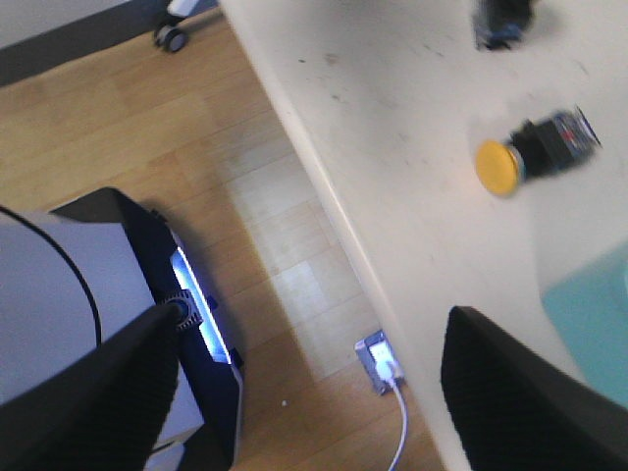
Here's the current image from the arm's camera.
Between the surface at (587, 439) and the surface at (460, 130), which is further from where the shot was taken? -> the surface at (460, 130)
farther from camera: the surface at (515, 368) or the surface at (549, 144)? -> the surface at (549, 144)
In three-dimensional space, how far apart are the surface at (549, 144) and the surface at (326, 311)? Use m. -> ~0.828 m
